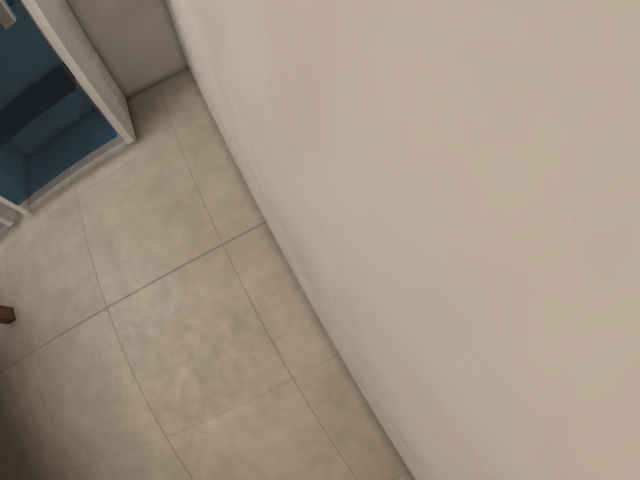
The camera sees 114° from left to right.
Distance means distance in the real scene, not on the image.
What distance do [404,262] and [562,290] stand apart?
123 mm

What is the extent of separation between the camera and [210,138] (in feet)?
4.544

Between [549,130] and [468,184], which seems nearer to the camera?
[549,130]

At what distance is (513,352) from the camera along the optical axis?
0.417ft

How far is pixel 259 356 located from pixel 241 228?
20.22 inches

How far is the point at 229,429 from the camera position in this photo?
3.485ft

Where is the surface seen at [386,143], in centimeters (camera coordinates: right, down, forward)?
(3.3, -4.8, 15.3)

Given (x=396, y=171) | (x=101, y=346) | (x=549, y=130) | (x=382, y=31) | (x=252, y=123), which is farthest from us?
(x=101, y=346)

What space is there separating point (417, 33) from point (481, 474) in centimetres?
37.4

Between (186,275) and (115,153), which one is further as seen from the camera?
(115,153)

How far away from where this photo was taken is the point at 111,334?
3.677 feet

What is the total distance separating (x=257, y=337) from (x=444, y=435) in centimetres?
95.2

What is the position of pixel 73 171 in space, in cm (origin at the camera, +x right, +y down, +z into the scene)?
(-123.3, -34.3, 125.1)

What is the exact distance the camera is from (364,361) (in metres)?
0.624

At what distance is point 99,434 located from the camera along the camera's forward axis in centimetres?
99.0

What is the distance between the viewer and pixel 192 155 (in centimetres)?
135.7

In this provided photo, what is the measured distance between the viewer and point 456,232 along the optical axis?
5.28 inches

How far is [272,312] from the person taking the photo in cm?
119.9

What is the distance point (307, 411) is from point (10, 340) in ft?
5.089

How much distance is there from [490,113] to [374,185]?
0.359 ft

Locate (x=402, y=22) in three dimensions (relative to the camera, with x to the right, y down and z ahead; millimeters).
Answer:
(30, -78, 95)

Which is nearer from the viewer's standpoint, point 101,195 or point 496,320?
point 496,320

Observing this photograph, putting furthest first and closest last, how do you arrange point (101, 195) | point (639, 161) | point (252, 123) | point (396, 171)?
1. point (101, 195)
2. point (252, 123)
3. point (396, 171)
4. point (639, 161)
